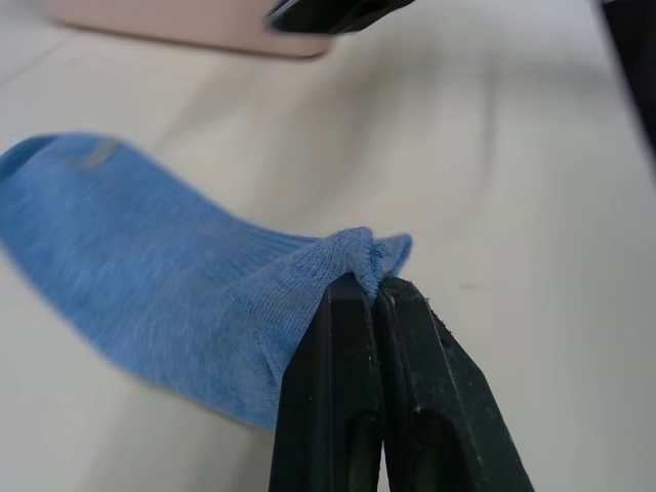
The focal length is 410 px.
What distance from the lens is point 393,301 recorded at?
0.08 m

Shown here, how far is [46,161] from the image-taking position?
192mm

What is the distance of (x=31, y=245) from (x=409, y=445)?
17.7 centimetres

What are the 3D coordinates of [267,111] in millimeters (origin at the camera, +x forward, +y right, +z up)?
(265, -38, 85)

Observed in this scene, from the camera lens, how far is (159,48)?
1.032ft

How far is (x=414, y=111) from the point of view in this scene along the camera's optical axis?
27.0 cm

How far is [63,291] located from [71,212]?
0.04m

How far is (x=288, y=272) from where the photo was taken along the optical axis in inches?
4.50

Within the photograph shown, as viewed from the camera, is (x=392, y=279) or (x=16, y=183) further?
(x=16, y=183)

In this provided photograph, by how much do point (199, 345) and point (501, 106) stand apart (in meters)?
0.25

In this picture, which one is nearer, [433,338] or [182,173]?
[433,338]

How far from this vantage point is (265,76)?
11.61 inches

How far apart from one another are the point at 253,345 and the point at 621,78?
1.161ft

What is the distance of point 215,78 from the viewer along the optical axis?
29.2 centimetres

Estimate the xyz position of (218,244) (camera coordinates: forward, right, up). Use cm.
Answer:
(16.6, -4.3, -0.1)

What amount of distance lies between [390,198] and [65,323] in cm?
15.3

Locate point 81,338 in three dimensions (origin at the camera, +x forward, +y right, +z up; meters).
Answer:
(0.150, -0.090, -0.035)

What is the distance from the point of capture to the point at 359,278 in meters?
0.09

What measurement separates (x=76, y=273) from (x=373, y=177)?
146mm

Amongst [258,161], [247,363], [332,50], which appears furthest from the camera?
[332,50]

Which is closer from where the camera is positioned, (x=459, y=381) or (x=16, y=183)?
(x=459, y=381)

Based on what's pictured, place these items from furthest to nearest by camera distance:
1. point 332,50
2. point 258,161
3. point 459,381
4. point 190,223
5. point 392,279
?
point 332,50, point 258,161, point 190,223, point 392,279, point 459,381

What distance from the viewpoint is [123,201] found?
184 mm
